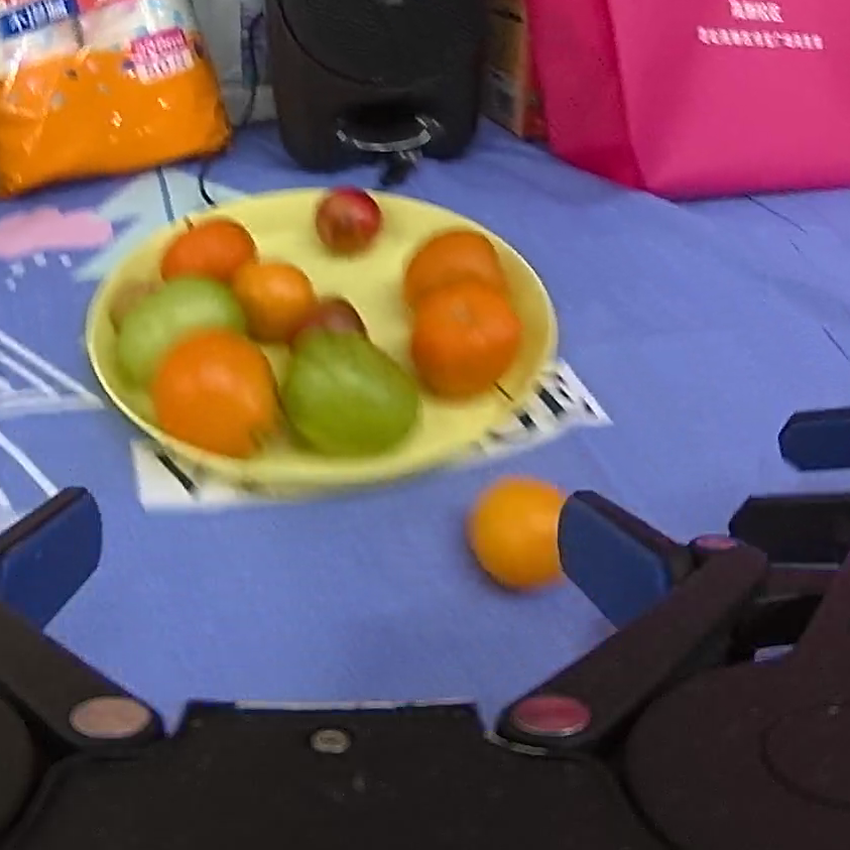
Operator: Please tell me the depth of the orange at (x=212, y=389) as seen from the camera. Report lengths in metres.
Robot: 0.231 m.
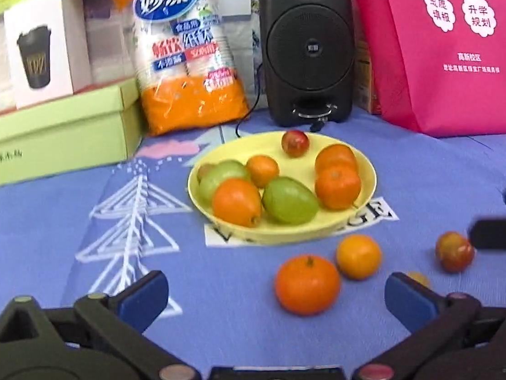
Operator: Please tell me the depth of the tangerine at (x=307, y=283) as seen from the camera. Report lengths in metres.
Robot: 0.198 m.
